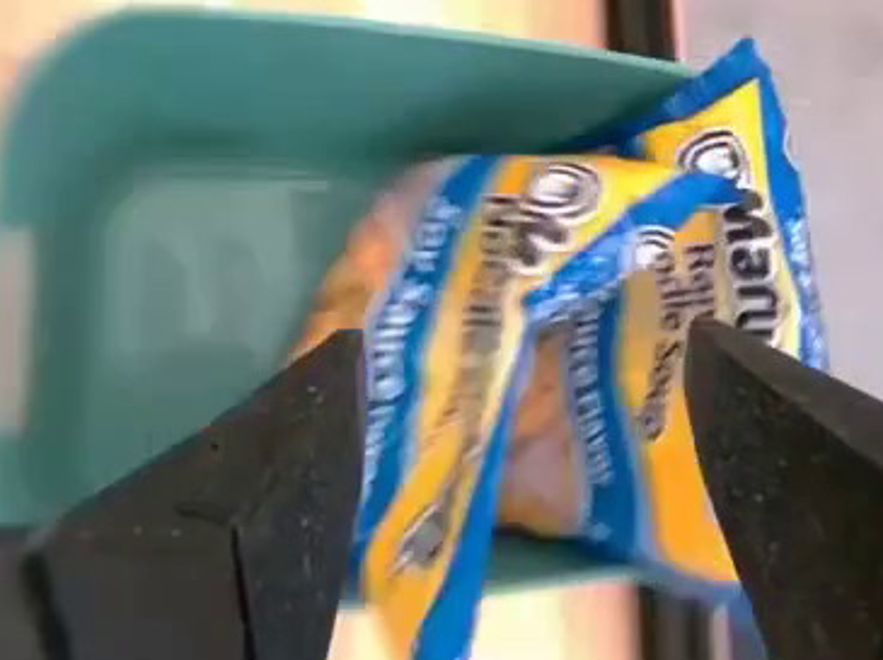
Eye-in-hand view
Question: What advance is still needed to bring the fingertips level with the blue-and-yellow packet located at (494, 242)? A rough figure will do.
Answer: 8 cm

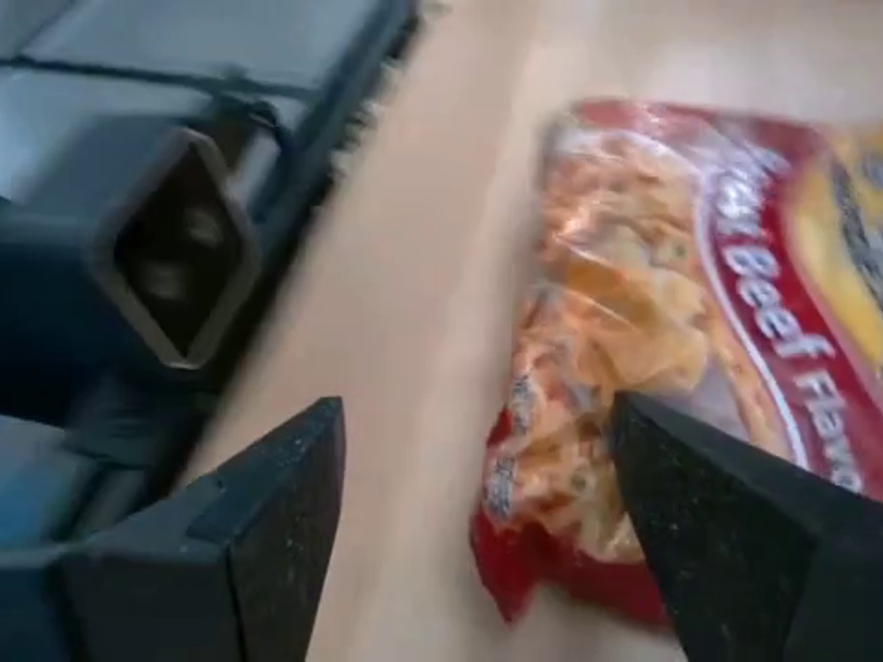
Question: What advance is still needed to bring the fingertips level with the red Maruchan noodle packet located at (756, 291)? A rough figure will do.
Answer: 1 cm

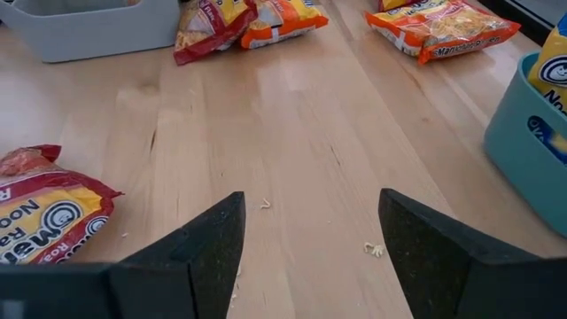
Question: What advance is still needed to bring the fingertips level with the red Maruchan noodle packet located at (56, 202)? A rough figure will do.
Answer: 8 cm

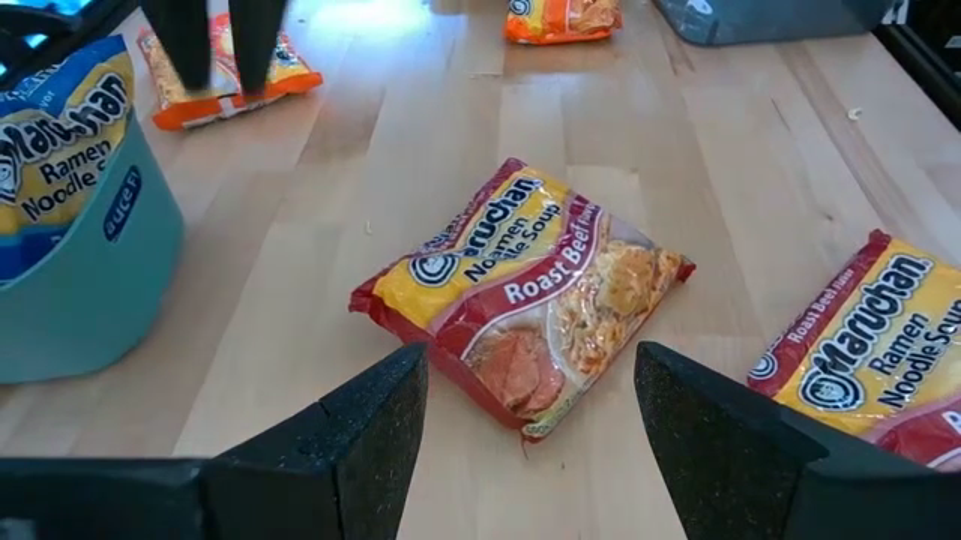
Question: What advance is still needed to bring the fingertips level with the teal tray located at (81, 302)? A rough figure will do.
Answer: 11 cm

